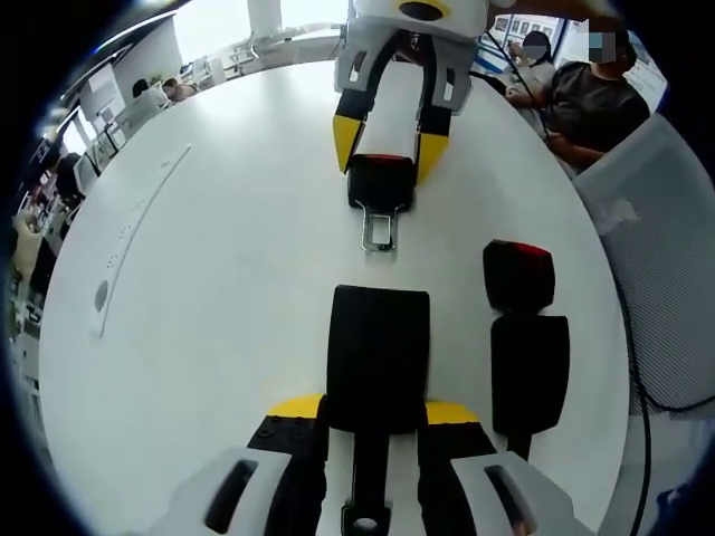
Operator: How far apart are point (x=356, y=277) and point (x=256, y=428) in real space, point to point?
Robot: 115mm
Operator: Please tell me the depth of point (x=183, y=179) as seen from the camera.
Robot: 192mm
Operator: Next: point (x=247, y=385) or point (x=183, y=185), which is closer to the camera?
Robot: point (x=247, y=385)
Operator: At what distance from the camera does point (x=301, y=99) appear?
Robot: 260mm
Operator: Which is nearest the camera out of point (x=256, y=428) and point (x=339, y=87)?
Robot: point (x=256, y=428)
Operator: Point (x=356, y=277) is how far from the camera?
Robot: 152mm
